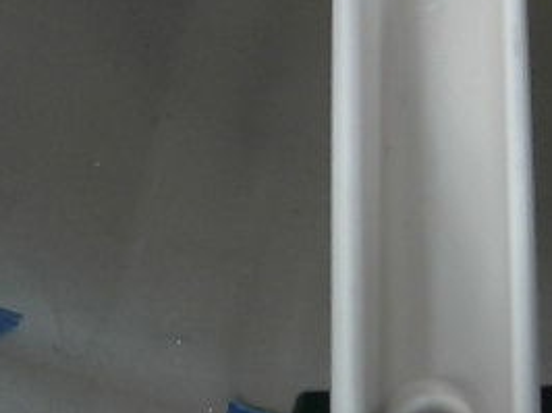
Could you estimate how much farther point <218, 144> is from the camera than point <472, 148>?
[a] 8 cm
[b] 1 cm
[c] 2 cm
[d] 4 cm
a
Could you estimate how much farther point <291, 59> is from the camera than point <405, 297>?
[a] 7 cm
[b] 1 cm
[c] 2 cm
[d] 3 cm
a
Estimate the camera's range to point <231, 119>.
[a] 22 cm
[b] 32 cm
a
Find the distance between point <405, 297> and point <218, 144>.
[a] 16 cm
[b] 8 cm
b
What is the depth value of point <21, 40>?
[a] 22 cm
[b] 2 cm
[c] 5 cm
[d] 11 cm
a
